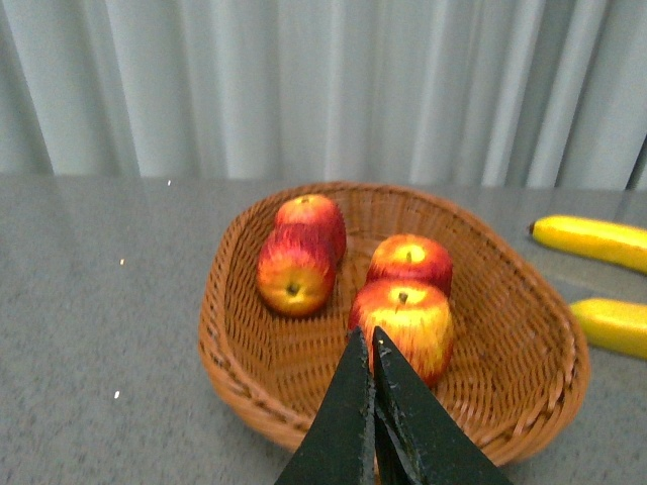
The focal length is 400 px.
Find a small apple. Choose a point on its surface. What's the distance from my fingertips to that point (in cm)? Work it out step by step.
Where the fingertips would meet: at (358, 333), depth ≈ 10.2 cm
Small apple: at (411, 257), depth ≈ 30.4 cm
Ahead = object depth - fingertip depth = 30.4 - 10.2 = 20.2 cm
Right of the fingertips ≈ 5.8 cm
Down from the fingertips ≈ -1.5 cm
Total distance = √(ahead² + right² + down²) = √(20.2² + 5.8² + (-1.5)²) = 21.1 cm
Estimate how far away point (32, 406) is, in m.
0.268
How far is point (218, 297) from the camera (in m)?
0.267
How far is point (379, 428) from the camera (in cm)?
7.9
